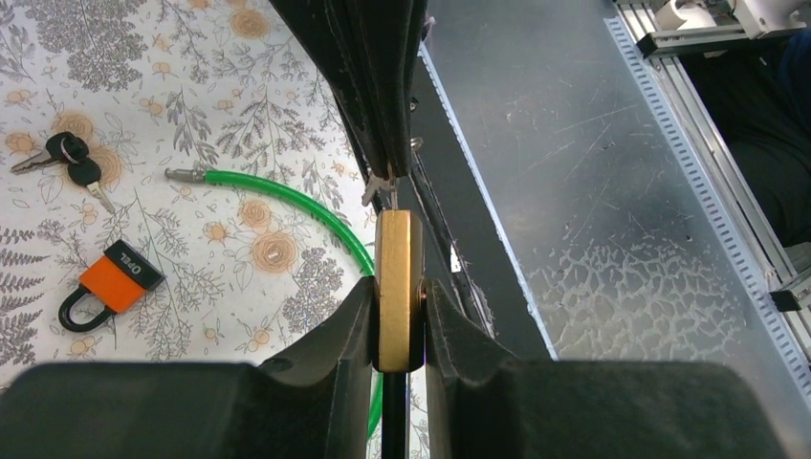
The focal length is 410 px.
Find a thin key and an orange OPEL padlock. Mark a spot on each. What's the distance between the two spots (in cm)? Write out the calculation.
Thin key: pixel (85, 171), depth ~ 34.8 cm
Orange OPEL padlock: pixel (122, 276), depth ~ 32.0 cm
Offset across the image ~ 10.1 cm
Depth offset = 34.8 - 32.0 = 2.8 cm
Distance = sqrt(offset across the image**2 + depth offset**2) = sqrt(10.1**2 + 2.8**2) = 10.5 cm
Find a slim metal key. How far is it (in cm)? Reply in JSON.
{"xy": [66, 147], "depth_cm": 34.3}
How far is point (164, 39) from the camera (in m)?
0.412
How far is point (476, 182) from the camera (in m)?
0.479
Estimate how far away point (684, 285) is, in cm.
53.0
